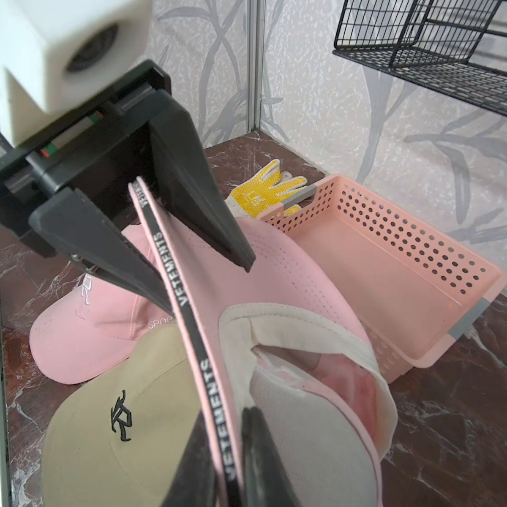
How far forward until the jaws are level with the pink cap at (87, 331) in meters? Leave out the unit.

0.250

Do we move right or left to line up with the pink cap at (87, 331)?

left

